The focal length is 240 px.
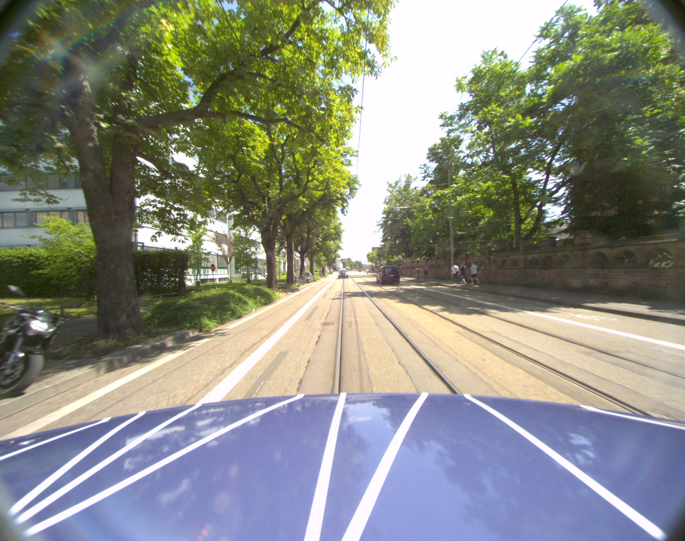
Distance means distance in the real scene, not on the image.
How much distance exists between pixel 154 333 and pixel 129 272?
6.66 feet

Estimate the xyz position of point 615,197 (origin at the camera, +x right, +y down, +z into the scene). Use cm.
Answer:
(1960, -547, 1738)

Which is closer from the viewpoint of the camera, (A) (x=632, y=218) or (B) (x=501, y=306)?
(B) (x=501, y=306)

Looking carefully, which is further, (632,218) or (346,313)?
(632,218)

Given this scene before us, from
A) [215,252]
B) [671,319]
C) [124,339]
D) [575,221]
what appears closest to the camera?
[124,339]

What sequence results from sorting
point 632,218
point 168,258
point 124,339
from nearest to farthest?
1. point 124,339
2. point 168,258
3. point 632,218

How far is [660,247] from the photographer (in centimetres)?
824

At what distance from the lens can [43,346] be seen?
11.2 ft

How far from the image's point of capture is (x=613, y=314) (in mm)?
7601

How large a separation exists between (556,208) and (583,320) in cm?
1333

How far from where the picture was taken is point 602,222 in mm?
14923

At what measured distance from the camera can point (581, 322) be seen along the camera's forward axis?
23.5ft

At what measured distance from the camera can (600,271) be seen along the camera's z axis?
33.4 feet

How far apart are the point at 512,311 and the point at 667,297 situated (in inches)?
185

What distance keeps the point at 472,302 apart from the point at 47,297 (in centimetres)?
2393

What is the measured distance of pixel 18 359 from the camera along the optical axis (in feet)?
10.9

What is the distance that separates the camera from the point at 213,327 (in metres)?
7.34

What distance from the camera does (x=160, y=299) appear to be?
1221 centimetres

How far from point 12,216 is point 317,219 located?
25.7 meters

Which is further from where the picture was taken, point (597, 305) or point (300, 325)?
point (597, 305)

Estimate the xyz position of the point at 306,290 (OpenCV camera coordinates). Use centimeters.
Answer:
(-320, 147, 2065)

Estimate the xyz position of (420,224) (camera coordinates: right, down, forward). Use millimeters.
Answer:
(13726, -8799, 43354)

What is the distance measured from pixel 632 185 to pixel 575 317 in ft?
40.7
